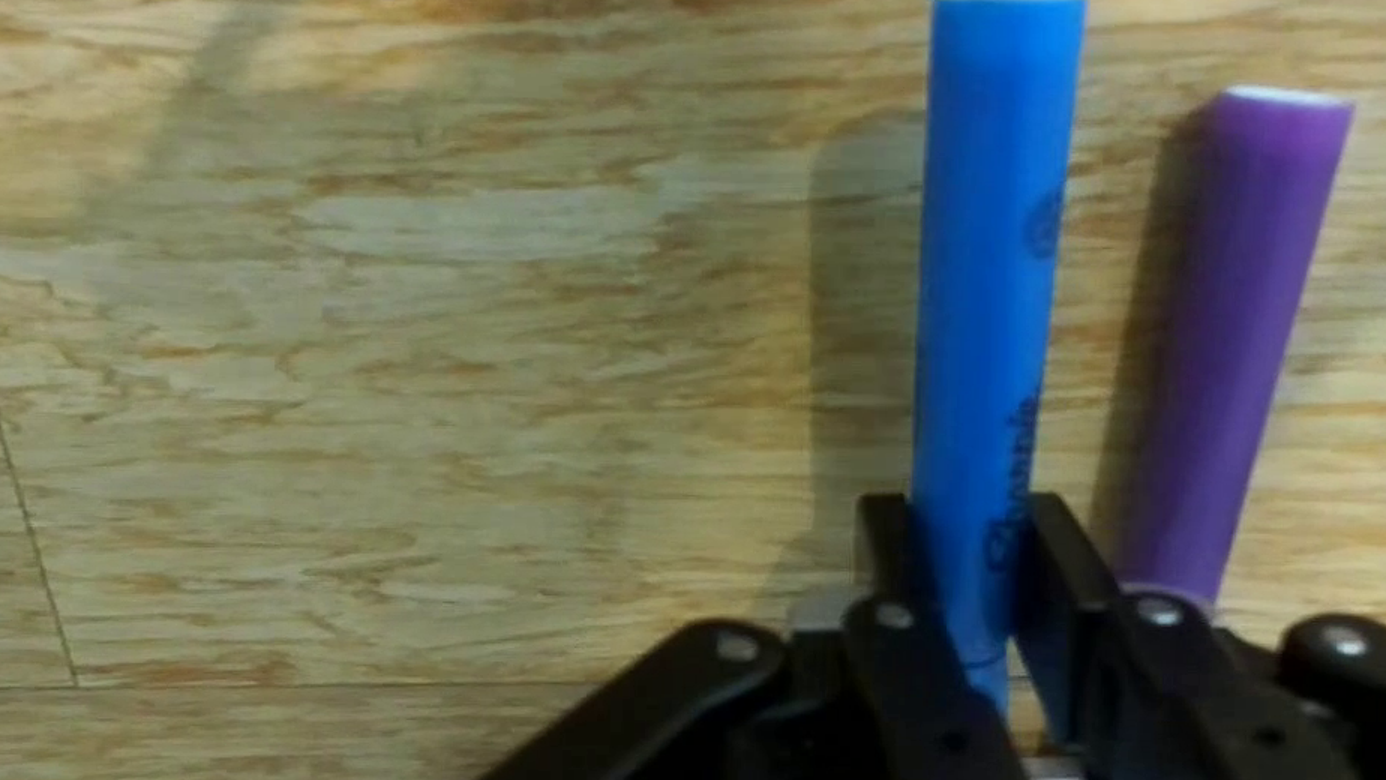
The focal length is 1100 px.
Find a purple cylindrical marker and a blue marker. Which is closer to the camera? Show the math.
Purple cylindrical marker: pixel (1277, 128), depth: about 15.0 cm
Blue marker: pixel (1004, 45), depth: about 12.1 cm
Compare the depths: 12.1 < 15.0
Answer: blue marker
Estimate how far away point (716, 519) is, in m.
0.19
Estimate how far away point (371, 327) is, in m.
0.17
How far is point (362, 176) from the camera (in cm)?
16.5
